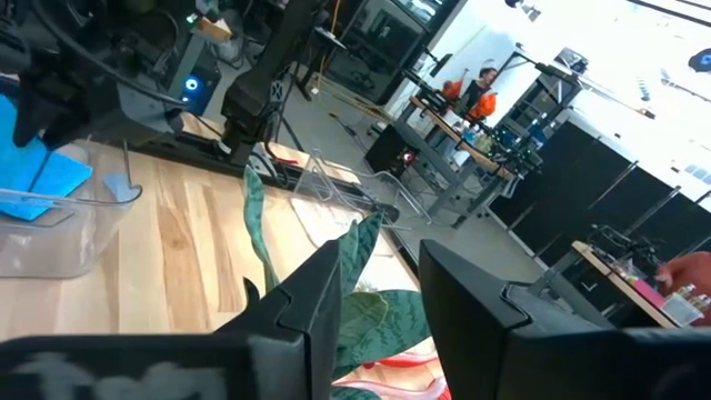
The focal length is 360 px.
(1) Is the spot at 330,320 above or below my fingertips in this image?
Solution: below
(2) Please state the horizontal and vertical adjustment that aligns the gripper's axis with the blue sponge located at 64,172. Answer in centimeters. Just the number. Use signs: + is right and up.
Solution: (-31.4, -5.1)
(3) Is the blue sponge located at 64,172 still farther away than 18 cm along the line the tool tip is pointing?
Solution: yep
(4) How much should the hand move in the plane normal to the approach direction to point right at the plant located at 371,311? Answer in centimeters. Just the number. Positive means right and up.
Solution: (-0.1, -7.1)
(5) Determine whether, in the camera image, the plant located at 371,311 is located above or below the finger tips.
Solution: below
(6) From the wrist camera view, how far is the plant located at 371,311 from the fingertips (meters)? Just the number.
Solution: 0.098
